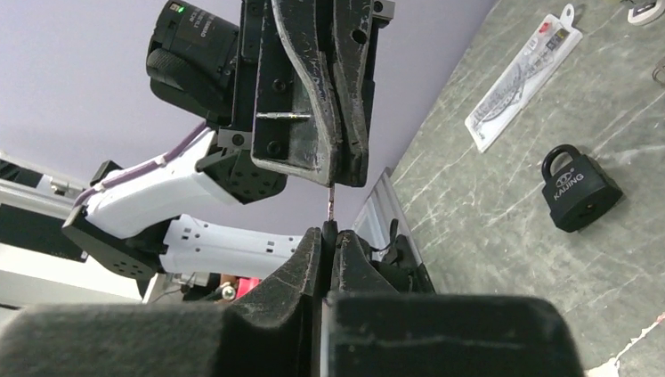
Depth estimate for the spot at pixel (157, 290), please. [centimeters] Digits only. 93.2
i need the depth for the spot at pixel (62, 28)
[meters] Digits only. 0.644
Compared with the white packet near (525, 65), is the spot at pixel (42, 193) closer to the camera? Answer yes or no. No
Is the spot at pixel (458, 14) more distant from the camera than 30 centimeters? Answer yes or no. Yes
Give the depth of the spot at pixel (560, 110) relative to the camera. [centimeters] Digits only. 40.6
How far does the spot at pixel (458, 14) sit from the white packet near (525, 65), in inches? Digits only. 8.4
